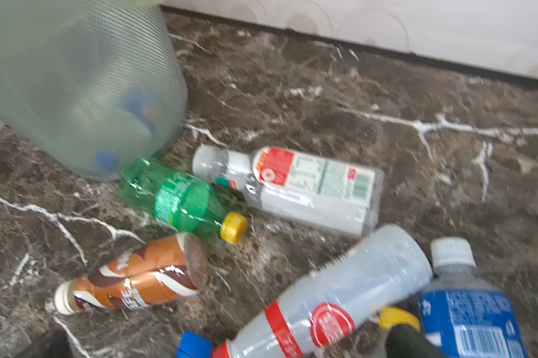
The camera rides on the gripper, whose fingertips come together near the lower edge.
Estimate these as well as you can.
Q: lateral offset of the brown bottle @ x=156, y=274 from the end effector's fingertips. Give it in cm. 6.9 cm to the left
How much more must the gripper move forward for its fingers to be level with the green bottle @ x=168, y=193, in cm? 23.6 cm
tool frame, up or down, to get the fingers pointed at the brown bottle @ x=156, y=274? down
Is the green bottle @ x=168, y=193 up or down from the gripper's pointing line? down
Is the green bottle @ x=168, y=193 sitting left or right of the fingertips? left
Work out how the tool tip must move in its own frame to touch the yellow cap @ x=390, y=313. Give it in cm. 13.5 cm to the right, 14.2 cm down, 12.9 cm forward
